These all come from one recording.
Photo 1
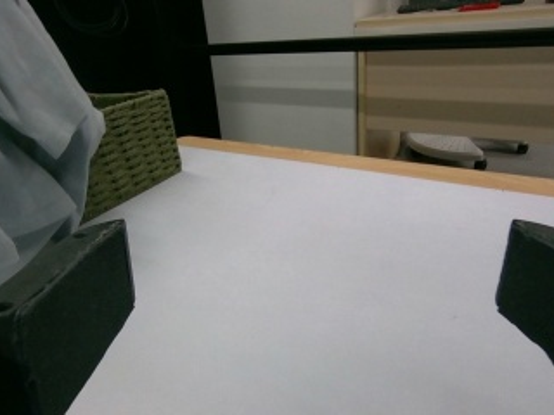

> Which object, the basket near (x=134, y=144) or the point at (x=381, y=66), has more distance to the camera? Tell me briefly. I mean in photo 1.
Looks like the point at (x=381, y=66).
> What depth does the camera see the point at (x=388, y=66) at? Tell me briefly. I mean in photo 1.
The point at (x=388, y=66) sits about 1425 millimetres away.
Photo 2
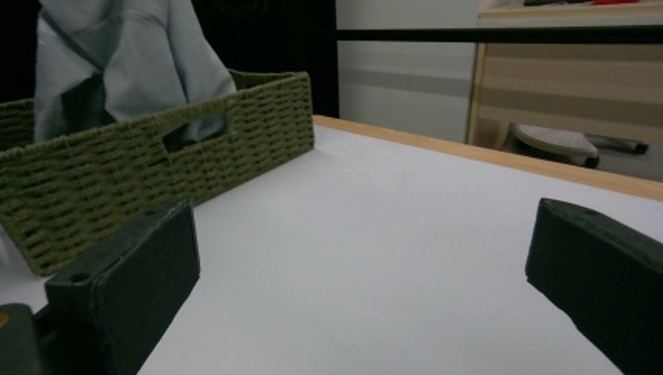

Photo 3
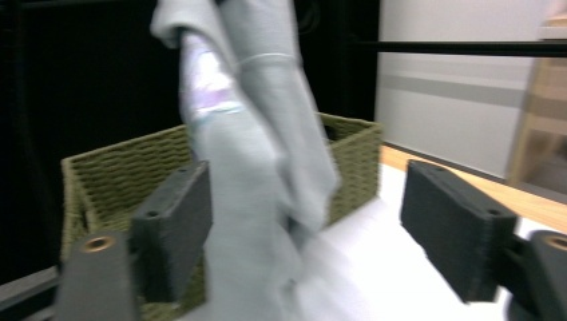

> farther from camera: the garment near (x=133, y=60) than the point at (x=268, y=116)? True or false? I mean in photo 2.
false
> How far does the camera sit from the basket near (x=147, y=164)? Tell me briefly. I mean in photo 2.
The depth is 362 millimetres.
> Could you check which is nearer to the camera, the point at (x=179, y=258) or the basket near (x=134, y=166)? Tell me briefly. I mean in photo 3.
the point at (x=179, y=258)
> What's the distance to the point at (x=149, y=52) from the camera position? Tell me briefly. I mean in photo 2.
I'd say 353 millimetres.
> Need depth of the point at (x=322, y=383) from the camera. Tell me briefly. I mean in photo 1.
The depth is 228 millimetres.
